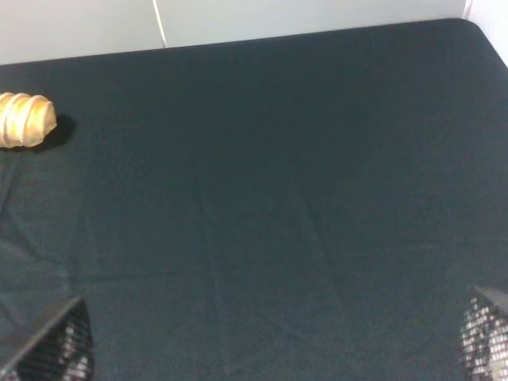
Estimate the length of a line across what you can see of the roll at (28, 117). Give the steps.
Real size ≈ 5.7 cm
Edges: (28, 94), (28, 147)
Apparent size = 147 - 94 = 53 px
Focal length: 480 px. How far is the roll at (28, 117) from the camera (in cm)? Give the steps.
Depth = focal length × real size / apparent size = 480 × 5.7 / 53 = 51.6 cm
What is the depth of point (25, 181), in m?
0.498
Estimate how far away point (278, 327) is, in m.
0.366
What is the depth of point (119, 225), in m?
0.448
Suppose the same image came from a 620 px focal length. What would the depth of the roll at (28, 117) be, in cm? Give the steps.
Depth = focal length × real size / apparent size = 620 × 5.7 / 53 = 66.7 cm
